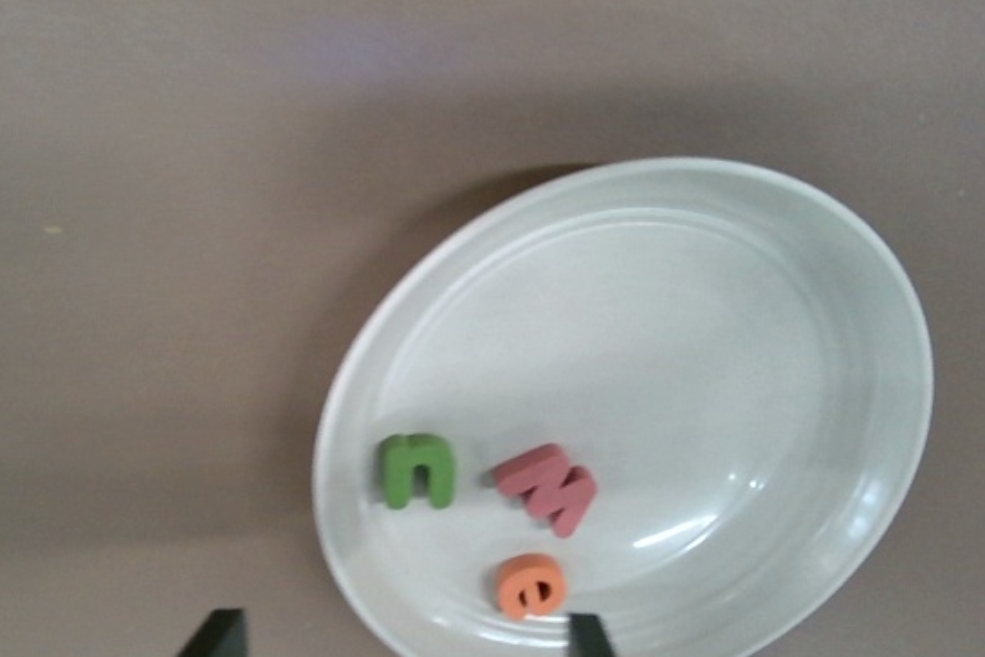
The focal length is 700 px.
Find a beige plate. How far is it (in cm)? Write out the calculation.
Pixel: (780, 277)
Edge pixels: (335, 575), (912, 286)
Size in the image = sqrt((912 - 335)**2 + (575 - 286)**2) = 645 px
Physical size ~ 19.4 cm
Distance from the camera = focal length * physical size / size in the image = 700 * 19.4 / 645 = 21.1 cm
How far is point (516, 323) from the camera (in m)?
0.214
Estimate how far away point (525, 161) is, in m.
0.198
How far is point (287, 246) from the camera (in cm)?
20.0
